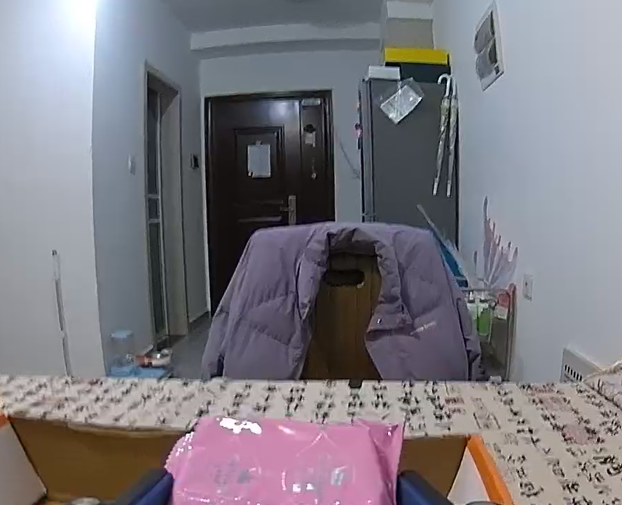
Next: the spot at pixel 480,245 or the spot at pixel 183,210, which is closer to the camera?
Options: the spot at pixel 480,245 | the spot at pixel 183,210
the spot at pixel 480,245
How far away does the spot at pixel 119,34 sit from the point where this was shot?
Options: 2.89 m | 1.24 m | 1.89 m | 0.81 m
2.89 m
Of the spot at pixel 412,171 and the spot at pixel 422,280, which has the smaller depth?
Options: the spot at pixel 412,171 | the spot at pixel 422,280
the spot at pixel 422,280
Estimate, in the real 3D scene, the distance from the spot at pixel 26,3 to the spot at pixel 422,280.
Options: 5.47 m | 2.87 m | 10.39 m
2.87 m
Can you measure the spot at pixel 619,205 to the spot at pixel 480,245?
Options: 1.98 m | 1.34 m | 2.92 m
1.34 m
How far off is the spot at pixel 26,3 from whoever took this picture?
Options: 5.17 m | 2.55 m
2.55 m
Depth reading at the spot at pixel 619,205?
Options: 0.64 m | 1.12 m
1.12 m
Say how far the spot at pixel 183,210 is from the spot at pixel 119,34.
Options: 4.82 m | 2.84 m | 1.67 m
1.67 m
